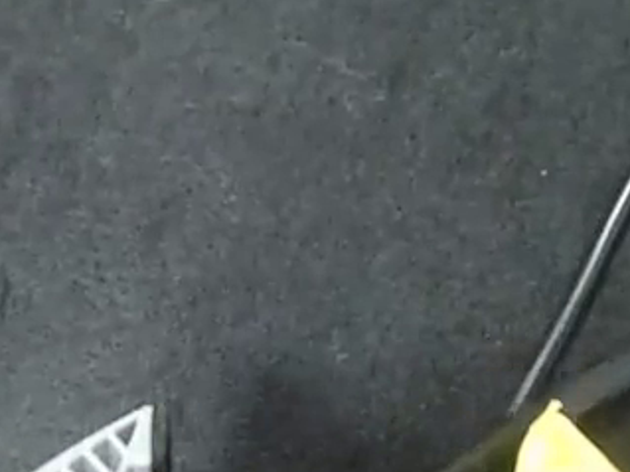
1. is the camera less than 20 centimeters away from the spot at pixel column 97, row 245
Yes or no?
Yes.
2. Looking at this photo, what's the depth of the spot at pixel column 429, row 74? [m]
Somewhere near 0.143 meters.
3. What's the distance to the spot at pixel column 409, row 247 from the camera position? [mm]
It's about 142 millimeters away.
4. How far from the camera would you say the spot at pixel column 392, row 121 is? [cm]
Maybe 14.3 centimeters.
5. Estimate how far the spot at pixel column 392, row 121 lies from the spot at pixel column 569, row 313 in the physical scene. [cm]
Close to 4.0 centimeters.
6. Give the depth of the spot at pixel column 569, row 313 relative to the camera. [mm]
That's 141 millimeters.
